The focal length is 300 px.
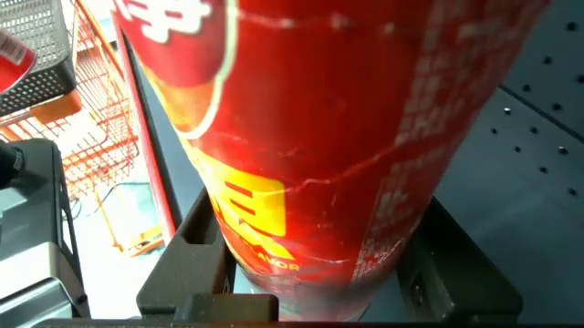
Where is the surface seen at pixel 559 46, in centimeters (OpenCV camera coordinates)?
(18.3, -8.1, 20.1)

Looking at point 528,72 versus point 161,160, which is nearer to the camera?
point 528,72

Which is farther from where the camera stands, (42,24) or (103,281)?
(103,281)

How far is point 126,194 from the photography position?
126.5 cm

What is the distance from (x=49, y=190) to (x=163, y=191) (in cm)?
25.3

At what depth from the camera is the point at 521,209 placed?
0.248m

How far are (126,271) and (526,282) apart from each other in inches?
45.86

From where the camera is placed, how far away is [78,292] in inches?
14.41

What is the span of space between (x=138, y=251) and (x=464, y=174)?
1.120 meters

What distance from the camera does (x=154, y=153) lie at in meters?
0.314

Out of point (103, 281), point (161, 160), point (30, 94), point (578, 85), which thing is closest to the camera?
point (578, 85)

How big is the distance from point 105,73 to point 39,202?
641mm

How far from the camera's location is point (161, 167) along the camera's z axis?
0.302 meters

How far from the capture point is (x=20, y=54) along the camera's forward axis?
0.316 metres

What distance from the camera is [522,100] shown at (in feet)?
0.788

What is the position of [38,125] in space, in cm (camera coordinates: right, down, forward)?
(-51.1, -8.0, 60.3)

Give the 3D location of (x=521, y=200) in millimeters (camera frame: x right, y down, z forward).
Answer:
(196, 31, 251)

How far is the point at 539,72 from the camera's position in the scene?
0.219 meters

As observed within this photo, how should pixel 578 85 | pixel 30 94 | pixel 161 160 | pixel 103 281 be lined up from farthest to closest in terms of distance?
pixel 103 281 > pixel 30 94 > pixel 161 160 > pixel 578 85

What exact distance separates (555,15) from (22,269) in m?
0.557

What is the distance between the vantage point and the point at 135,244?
1.087 meters

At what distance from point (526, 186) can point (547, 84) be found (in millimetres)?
88
